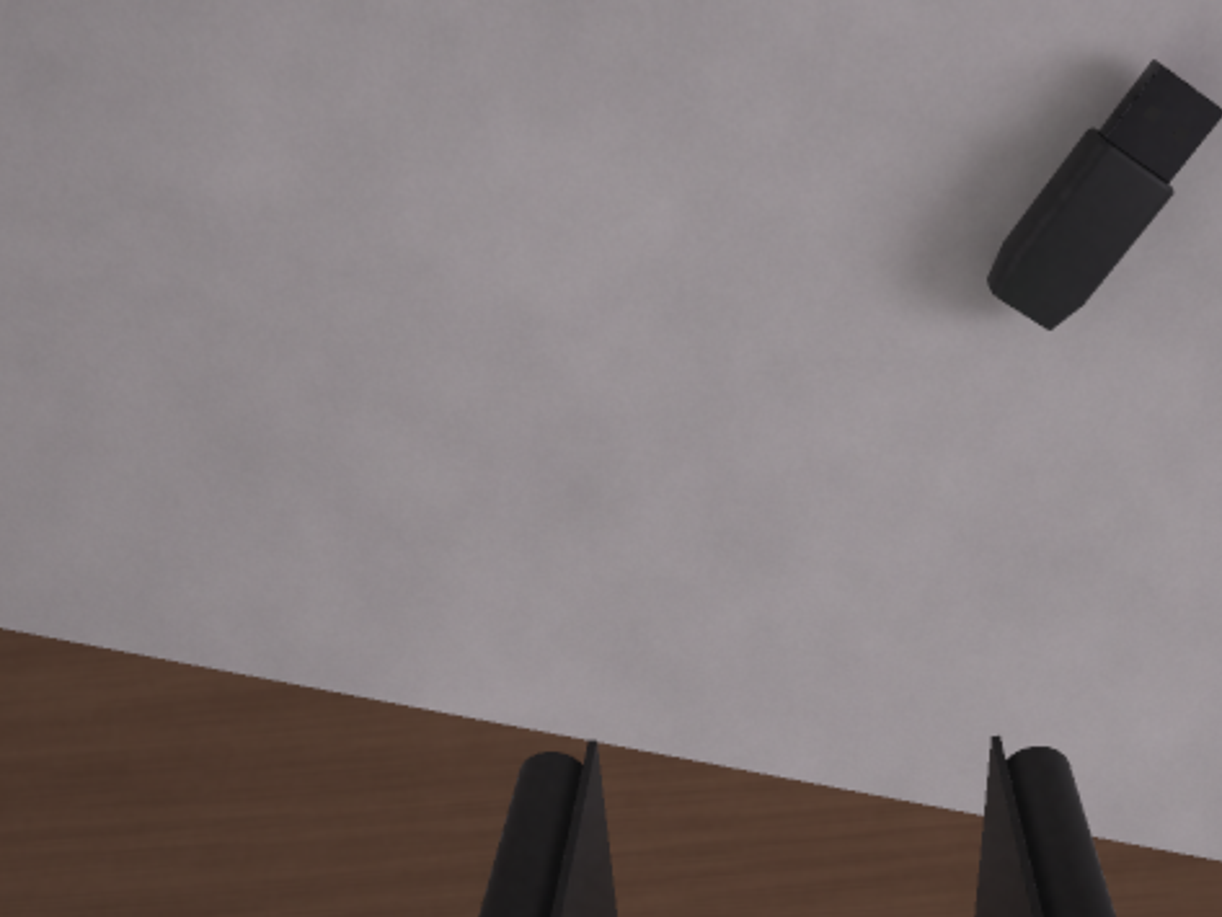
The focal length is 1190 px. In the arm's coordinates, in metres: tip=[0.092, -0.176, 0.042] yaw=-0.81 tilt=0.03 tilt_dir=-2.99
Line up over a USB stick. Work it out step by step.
USB stick: at (1101, 197)
Where the gripper would land: (799, 350)
Offset right in the image ~ 0.043 m
Offset up in the image ~ 0.028 m
Image right, in the arm's axes = (cos(yaw), sin(yaw)) = (cos(-0.81), sin(-0.81)) = (0.689, -0.724)
Image up, in the arm's axes = (-sin(yaw), cos(yaw)) = (0.724, 0.689)
Move = offset right * image right + offset up * image up = 0.043 * (0.689, -0.724) + 0.028 * (0.724, 0.689) = (0.050, -0.012) m
Target = tip + move = (0.092, -0.176) + (0.050, -0.012) = (0.142, -0.188) m
Distance to move = sqrt(0.050**2 + (-0.012)**2) = 0.051 m
Lined up to begin with (within 0.02 m)? 0.051 >= 0.02, so no
